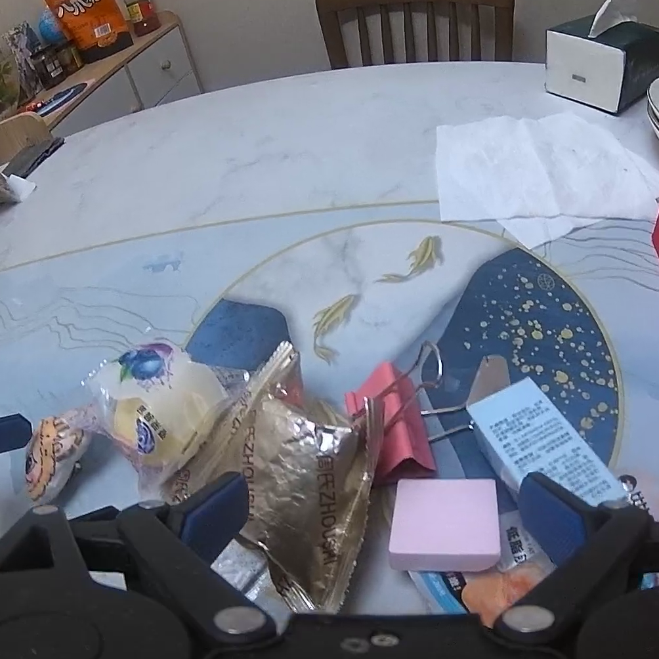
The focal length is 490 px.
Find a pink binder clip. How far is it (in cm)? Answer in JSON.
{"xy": [405, 454], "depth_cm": 19.8}
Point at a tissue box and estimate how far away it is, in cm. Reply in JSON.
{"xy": [606, 71], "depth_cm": 36.8}
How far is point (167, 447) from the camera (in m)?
0.196
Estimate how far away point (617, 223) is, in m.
0.304
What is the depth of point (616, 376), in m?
0.235
